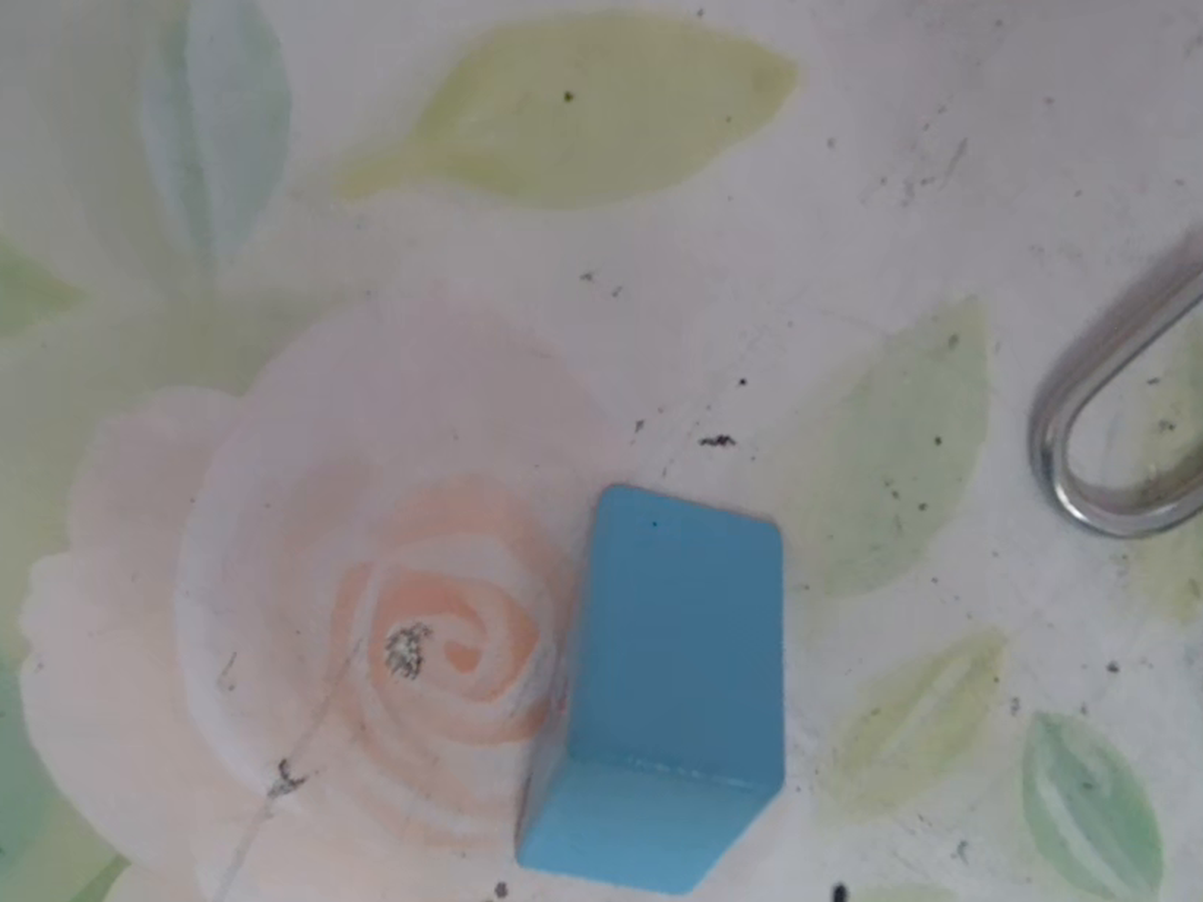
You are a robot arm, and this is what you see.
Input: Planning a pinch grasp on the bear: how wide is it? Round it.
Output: Not visible.
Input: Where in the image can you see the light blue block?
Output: <661, 687>
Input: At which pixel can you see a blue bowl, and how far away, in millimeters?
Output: Not in frame.
